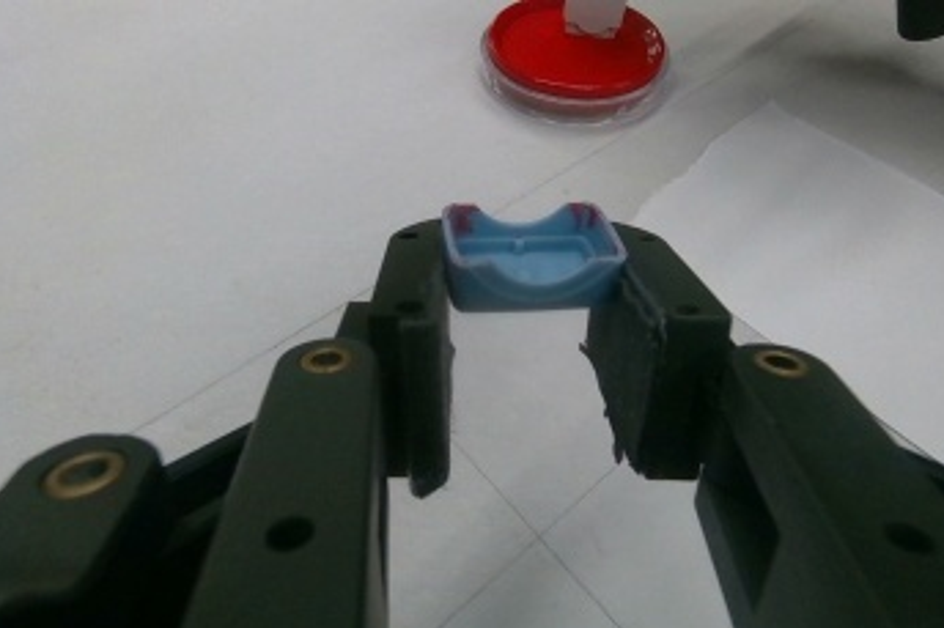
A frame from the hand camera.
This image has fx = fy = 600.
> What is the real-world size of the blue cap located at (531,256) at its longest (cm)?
3.1
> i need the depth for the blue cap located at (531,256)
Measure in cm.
11.1
